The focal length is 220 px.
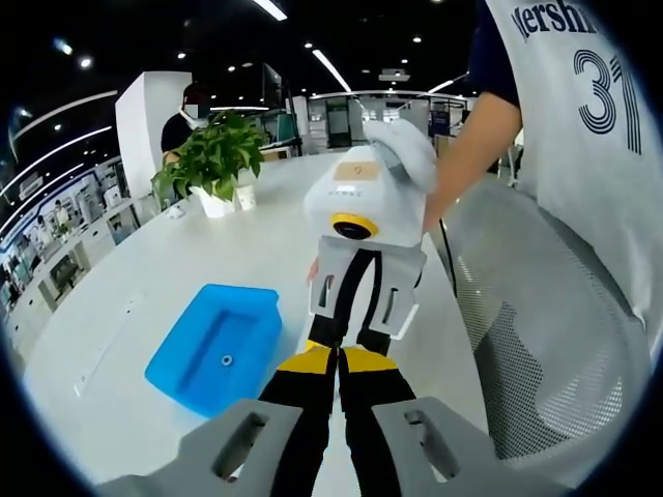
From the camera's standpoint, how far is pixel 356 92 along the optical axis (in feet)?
14.689

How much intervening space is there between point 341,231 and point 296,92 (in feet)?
19.962

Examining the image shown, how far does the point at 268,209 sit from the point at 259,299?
1.459ft

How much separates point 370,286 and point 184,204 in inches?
41.00

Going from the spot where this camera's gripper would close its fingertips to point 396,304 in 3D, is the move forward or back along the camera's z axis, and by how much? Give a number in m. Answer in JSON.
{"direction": "forward", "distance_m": 0.030}

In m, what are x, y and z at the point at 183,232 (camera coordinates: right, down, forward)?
(-0.488, -0.056, 0.584)

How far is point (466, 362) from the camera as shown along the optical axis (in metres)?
0.187

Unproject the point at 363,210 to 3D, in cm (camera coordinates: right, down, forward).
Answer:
(1.4, -2.0, 10.9)

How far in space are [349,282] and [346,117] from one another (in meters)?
5.808

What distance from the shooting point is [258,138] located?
57.9 centimetres

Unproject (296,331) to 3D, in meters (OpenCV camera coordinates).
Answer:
(-0.048, 0.103, 0.259)

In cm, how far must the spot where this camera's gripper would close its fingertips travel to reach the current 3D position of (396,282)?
6.4

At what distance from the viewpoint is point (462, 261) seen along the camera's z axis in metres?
0.324

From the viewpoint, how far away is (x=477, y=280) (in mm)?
280

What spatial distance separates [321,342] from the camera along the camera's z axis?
0.158 meters

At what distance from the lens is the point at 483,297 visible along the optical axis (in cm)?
25.4

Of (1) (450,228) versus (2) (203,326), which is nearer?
(2) (203,326)

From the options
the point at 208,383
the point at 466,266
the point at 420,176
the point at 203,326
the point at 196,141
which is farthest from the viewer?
the point at 196,141

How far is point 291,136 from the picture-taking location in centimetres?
162.4

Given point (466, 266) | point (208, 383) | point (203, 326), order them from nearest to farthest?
point (208, 383), point (203, 326), point (466, 266)

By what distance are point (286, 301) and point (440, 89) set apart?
247.09 inches

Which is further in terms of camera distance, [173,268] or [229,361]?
[173,268]

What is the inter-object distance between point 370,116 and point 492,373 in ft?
19.221

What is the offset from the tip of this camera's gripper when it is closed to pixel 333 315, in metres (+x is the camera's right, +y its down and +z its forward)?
(-0.005, -0.008, 0.047)

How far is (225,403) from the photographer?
131 millimetres

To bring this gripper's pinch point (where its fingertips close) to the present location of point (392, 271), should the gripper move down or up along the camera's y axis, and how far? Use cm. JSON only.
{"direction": "up", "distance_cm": 4.3}

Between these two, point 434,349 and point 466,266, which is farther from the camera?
point 466,266
